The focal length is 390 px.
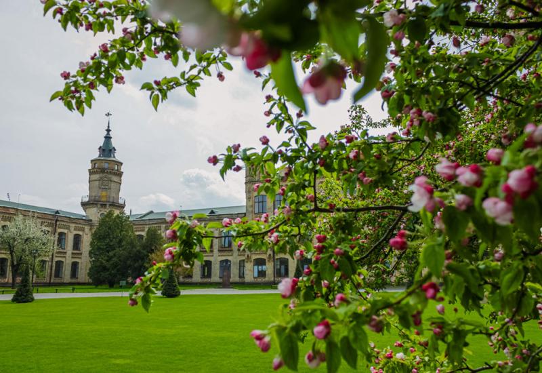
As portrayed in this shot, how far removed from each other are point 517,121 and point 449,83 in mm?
1124

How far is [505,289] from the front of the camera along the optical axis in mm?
1592

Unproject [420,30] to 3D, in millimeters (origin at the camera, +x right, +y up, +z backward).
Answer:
(754, 785, -1952)

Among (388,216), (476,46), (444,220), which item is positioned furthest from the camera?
(388,216)

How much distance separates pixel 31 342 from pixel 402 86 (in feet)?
36.1

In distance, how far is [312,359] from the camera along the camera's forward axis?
149 cm

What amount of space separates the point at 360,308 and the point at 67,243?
4879 centimetres

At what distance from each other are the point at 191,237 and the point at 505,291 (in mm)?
1957

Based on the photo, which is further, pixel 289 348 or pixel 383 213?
pixel 383 213

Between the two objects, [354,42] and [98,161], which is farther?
[98,161]

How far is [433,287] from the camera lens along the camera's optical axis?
137cm

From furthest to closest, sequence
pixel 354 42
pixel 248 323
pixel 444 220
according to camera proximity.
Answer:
1. pixel 248 323
2. pixel 444 220
3. pixel 354 42

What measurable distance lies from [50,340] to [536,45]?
1178cm

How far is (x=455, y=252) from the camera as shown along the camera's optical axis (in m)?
1.80

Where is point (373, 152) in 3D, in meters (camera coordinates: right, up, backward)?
(0.85, 0.28, -3.19)

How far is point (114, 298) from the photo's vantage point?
24.6m

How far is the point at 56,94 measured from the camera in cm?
316

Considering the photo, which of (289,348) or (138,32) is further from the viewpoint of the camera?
(138,32)

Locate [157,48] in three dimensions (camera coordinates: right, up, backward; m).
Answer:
(-0.94, 1.14, -3.20)

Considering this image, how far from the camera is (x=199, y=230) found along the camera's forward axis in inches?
114

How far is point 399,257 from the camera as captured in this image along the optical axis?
493 cm

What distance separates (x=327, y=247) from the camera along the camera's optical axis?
2467 millimetres

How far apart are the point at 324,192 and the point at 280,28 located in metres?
9.98
